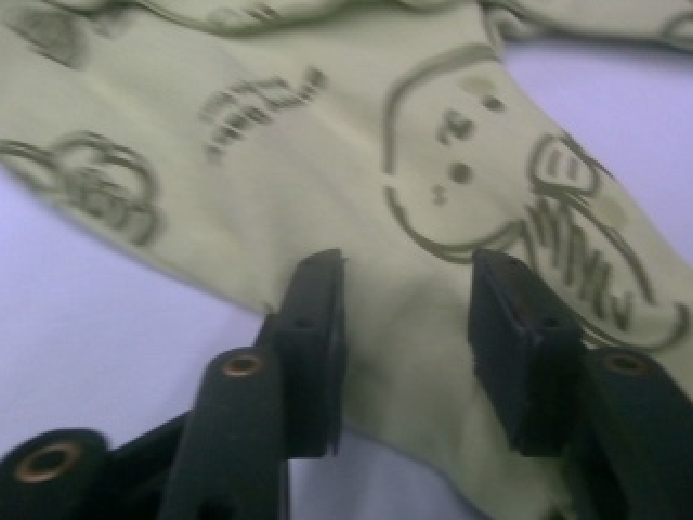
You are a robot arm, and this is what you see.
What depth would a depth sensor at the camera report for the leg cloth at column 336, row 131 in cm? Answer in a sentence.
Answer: The picture puts the leg cloth at column 336, row 131 at a depth of 14.1 cm.
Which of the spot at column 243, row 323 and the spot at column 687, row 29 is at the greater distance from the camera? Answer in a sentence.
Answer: Comparing how far the spot at column 243, row 323 and the spot at column 687, row 29 are from the camera, the farther is the spot at column 687, row 29.
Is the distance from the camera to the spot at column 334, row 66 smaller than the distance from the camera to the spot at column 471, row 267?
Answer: Nope
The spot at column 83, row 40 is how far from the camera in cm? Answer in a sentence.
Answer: Judging by eye, the spot at column 83, row 40 is 15.7 cm from the camera.
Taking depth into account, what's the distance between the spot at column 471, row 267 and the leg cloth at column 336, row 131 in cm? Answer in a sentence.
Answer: As the crow flies, the spot at column 471, row 267 to the leg cloth at column 336, row 131 is 6.0 cm.
